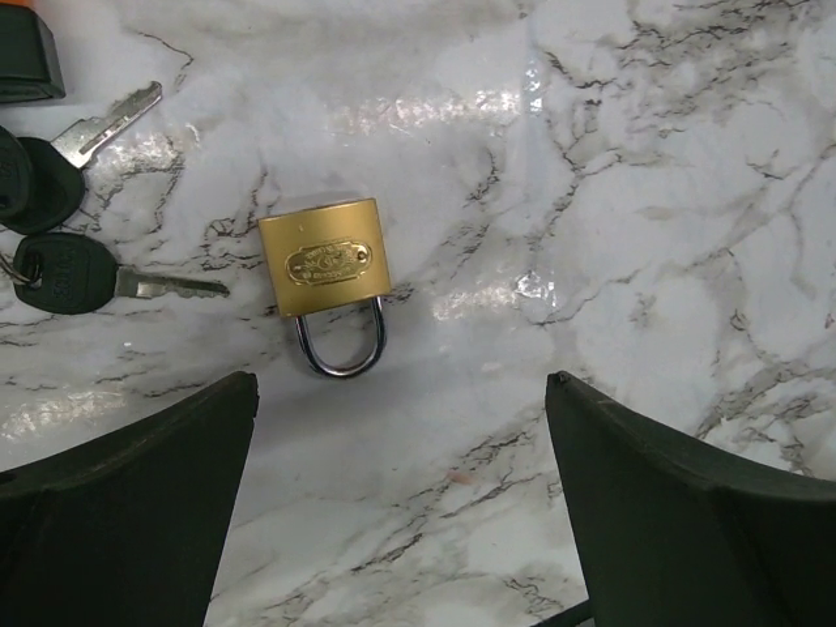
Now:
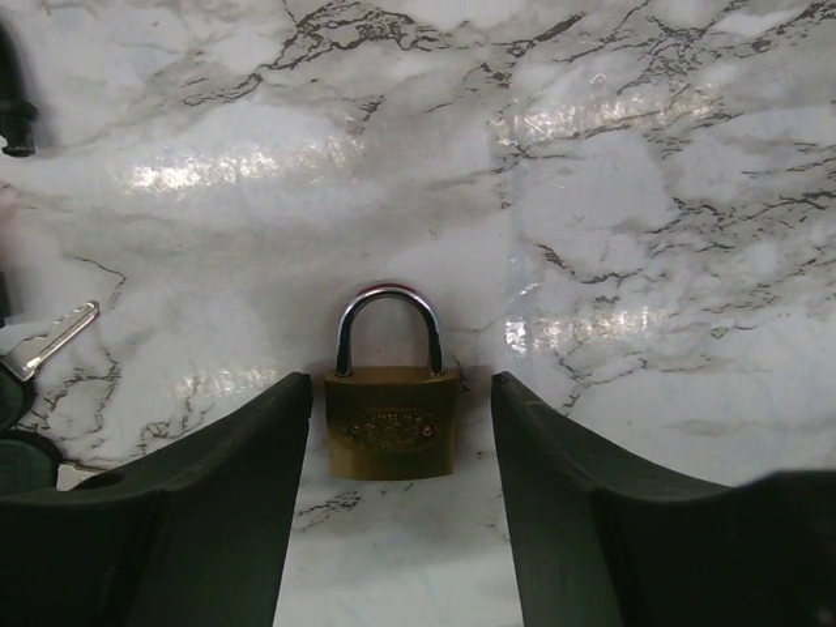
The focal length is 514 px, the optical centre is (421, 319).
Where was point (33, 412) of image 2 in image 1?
[82, 211]
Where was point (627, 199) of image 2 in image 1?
[604, 19]
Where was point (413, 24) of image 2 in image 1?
out of view
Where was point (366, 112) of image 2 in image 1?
out of view
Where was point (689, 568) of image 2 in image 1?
on the gripper
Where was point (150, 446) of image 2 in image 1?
[215, 246]
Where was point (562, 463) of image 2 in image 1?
on the gripper
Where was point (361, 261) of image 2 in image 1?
[413, 57]
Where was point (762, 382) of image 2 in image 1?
[690, 174]
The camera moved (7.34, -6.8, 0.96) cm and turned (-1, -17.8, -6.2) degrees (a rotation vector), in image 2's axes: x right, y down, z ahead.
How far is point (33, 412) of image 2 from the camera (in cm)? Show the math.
In image 1: (82, 211)
Lens distortion: small
With the camera's turn undone = (82, 211) rotated by (1, 17.8, 6.2) degrees = (288, 193)
Disparity in x = 288 - 33 = 255 px
Pixels from centre = 288 - 421 = -133 px
Depth = (focal length * move right - pixels from centre * move ahead) / disparity = (514 * 7.34 - (-133) * 0.96) / 255 = (3772.76 - (-127.68)) / 255 = 3900.44 / 255 = 15.3 cm
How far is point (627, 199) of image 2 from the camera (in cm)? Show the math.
In image 1: (604, 19)
Lens distortion: small
With the camera's turn undone = (604, 19) rotated by (1, 17.8, 6.2) degrees = (860, -19)
Disparity in x = 860 - 627 = 233 px
Pixels from centre = 860 - 421 = 439 px
Depth = (focal length * move right - pixels from centre * move ahead) / disparity = (514 * 7.34 - 439 * 0.96) / 233 = (3772.76 - 421.44) / 233 = 3351.32 / 233 = 14.4 cm
